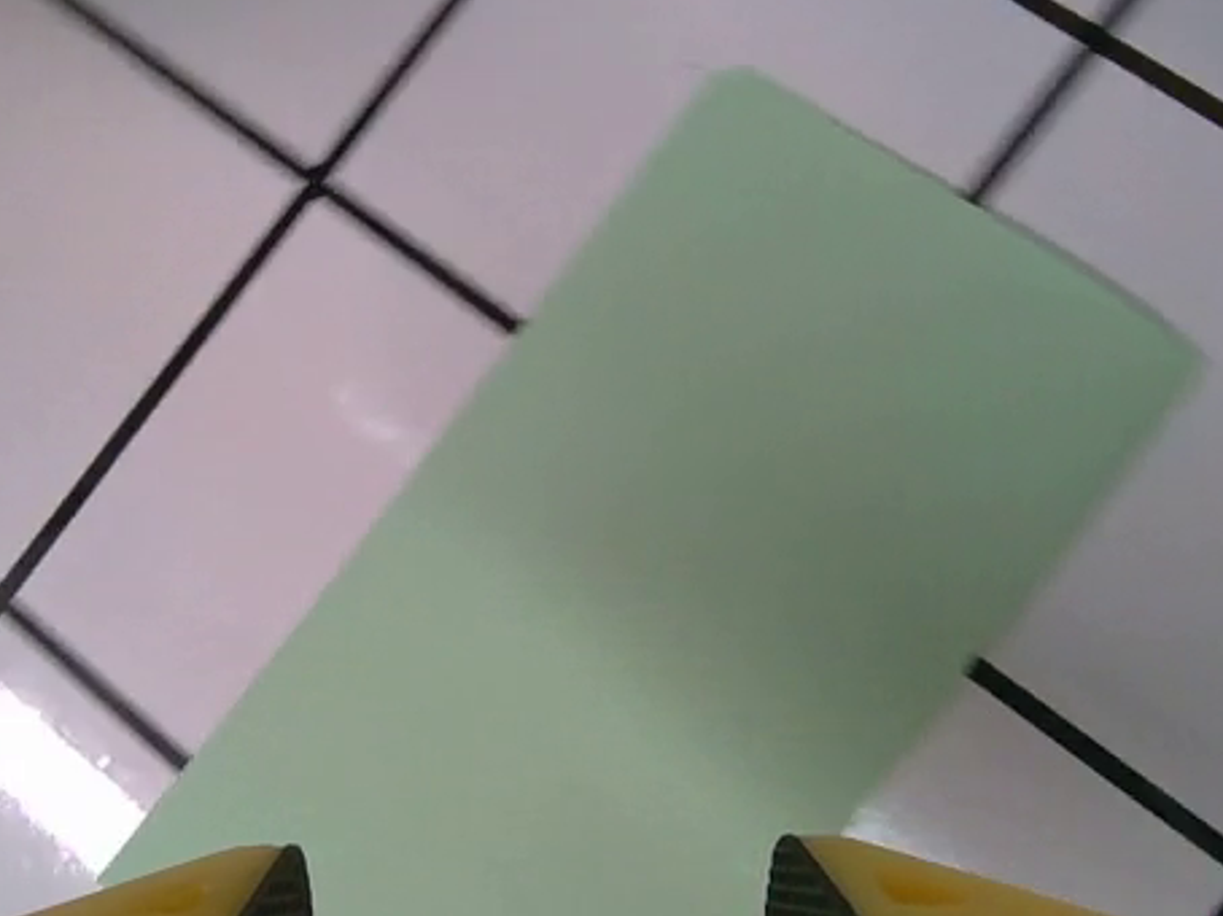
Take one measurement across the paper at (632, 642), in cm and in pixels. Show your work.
Real span ≈ 9.5 cm
Edges: (412, 476), (852, 809)
Span in pixels = √((852 − 412)² + (809 − 476)²) = 552 px
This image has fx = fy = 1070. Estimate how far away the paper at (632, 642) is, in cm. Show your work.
Depth = focal length × real span ÷ span in pixels = 1070 × 9.5 ÷ 552 = 18.4 cm
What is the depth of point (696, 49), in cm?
19.3
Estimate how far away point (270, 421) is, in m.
0.20
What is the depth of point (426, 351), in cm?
19.5
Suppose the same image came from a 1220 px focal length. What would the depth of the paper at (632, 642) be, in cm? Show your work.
Depth = focal length × real span ÷ span in pixels = 1220 × 9.5 ÷ 552 = 21.0 cm
